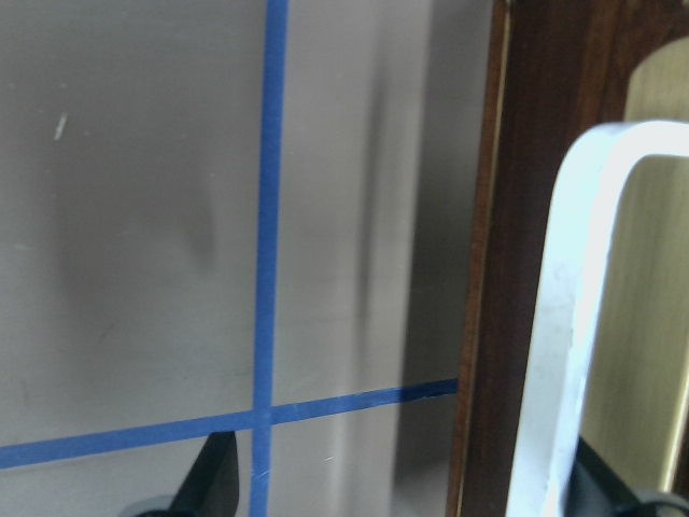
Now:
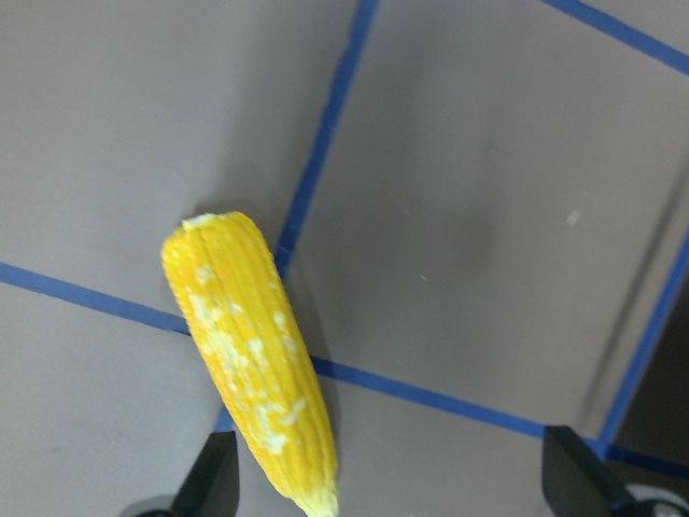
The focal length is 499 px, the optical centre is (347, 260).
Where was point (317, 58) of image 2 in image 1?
out of view
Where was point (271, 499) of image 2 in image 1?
out of view
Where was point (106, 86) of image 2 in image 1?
out of view
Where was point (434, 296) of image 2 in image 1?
out of view
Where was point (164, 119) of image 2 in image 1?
out of view
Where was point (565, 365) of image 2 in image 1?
[157, 338]
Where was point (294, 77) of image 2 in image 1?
out of view
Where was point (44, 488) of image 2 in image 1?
out of view
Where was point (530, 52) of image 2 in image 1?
out of view
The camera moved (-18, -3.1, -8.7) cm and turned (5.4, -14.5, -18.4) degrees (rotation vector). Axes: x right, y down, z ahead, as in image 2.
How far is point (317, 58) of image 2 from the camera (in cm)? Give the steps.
Same point in image 1: out of view, so can't triangulate
Depth by eye ≈ 26.4 cm
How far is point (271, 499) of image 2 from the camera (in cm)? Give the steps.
Same point in image 1: out of view, so can't triangulate
Depth by eye ≈ 31.3 cm
